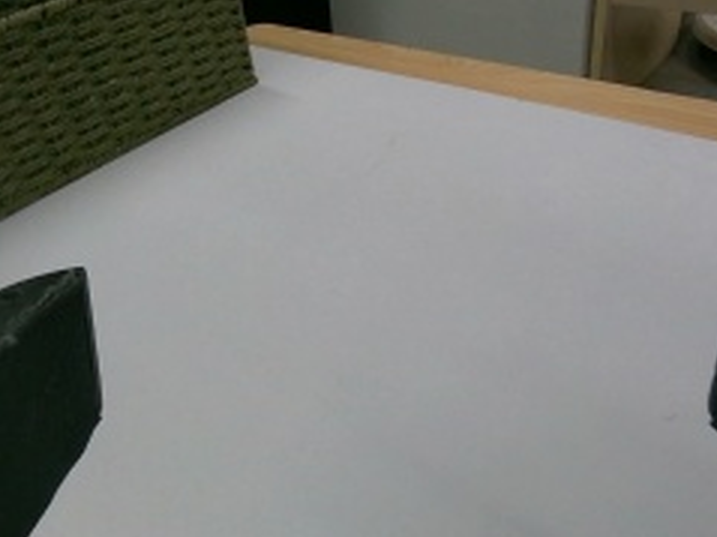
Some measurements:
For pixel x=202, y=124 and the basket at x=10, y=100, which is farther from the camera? pixel x=202, y=124
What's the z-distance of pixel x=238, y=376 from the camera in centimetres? around 30.2 centimeters
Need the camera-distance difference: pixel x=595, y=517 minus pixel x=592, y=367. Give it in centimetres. around -5.1 centimeters
